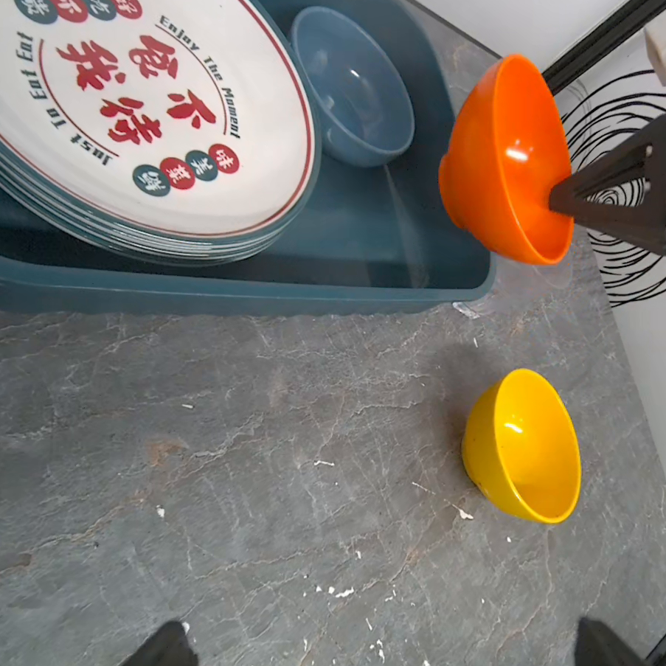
Q: To get the top plate seen at <98, 49> more centred, should the arm rotate the camera a bit right?
A: No.
Q: Suppose the picture is rotated 270 degrees counterclockwise. Is the orange bowl seen at <496, 165> then in the top or bottom half?
A: Bottom.
Q: If someone accidentally deleted half the image and the orange bowl seen at <496, 165> vanished, which half went, left or right?
A: Right.
